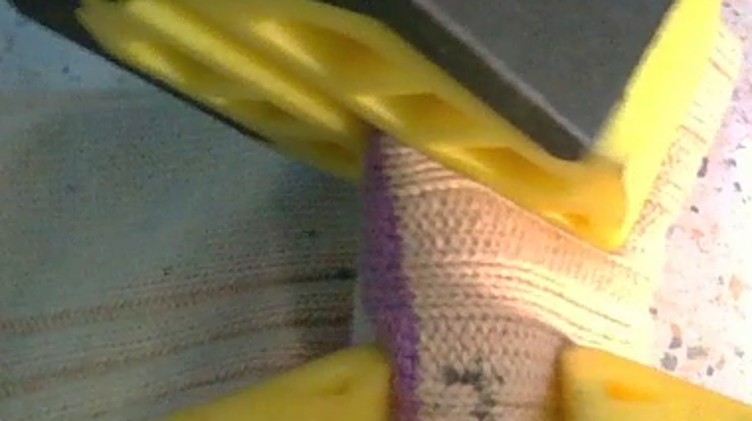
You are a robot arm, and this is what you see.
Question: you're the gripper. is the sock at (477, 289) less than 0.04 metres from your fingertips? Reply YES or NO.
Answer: YES

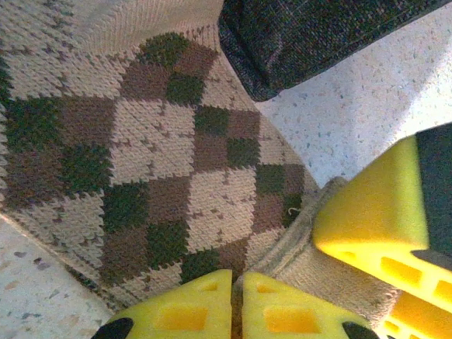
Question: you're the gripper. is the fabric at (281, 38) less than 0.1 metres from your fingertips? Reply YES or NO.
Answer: YES

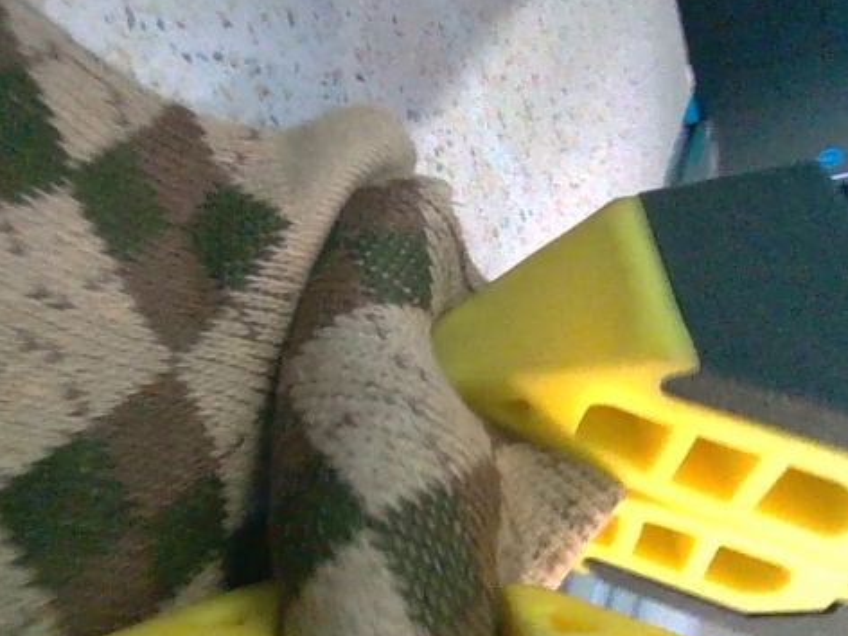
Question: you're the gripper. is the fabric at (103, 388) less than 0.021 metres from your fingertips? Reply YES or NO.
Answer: NO

